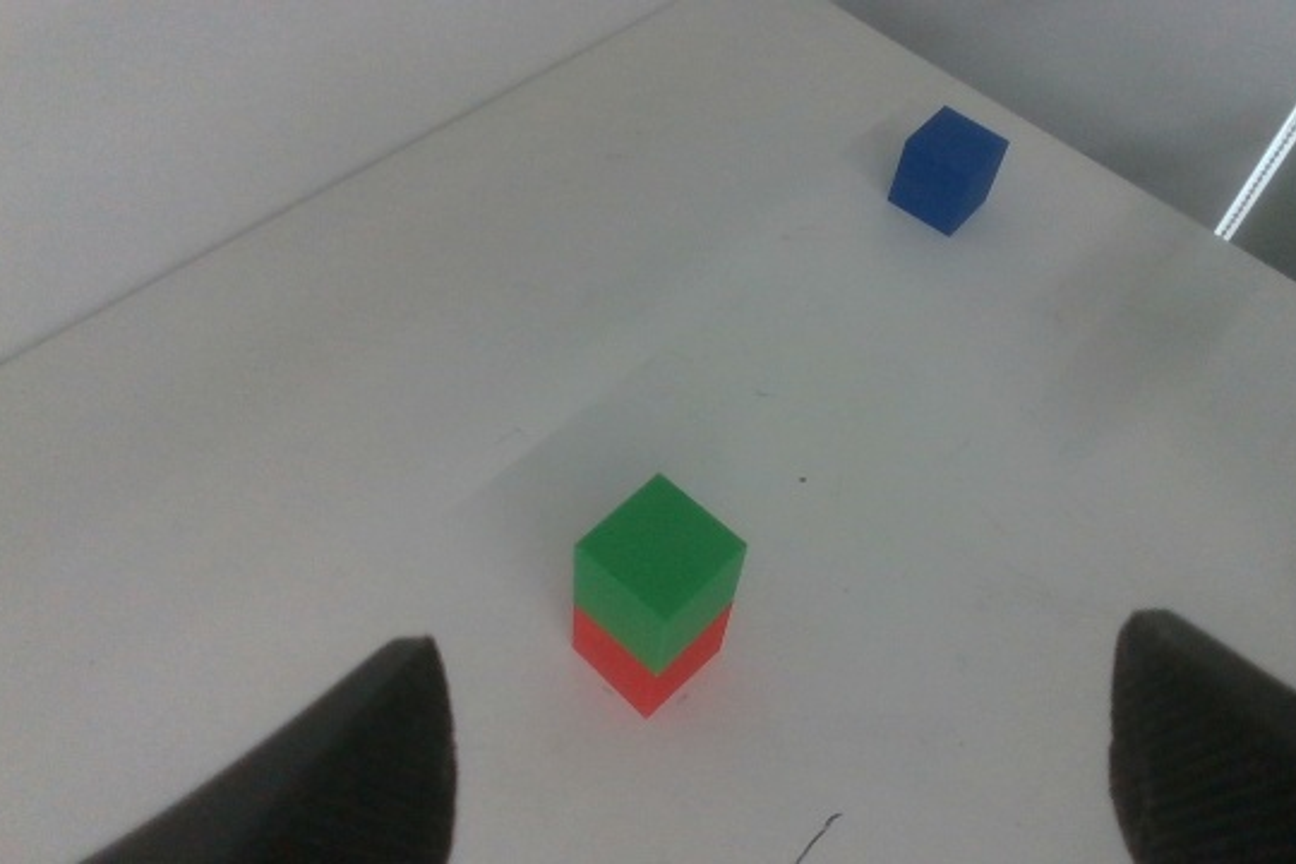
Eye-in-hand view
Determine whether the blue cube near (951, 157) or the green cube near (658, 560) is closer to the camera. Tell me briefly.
The green cube is closer.

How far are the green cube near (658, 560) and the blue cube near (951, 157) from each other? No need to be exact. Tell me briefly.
The distance is about 410mm.

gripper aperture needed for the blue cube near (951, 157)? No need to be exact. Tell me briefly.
Somewhere near 63mm.

